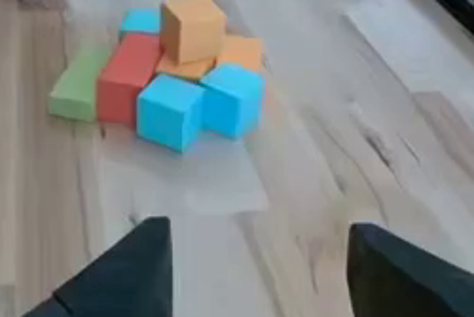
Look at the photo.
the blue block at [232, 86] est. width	0.035 m
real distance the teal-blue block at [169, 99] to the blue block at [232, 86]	0.039 m
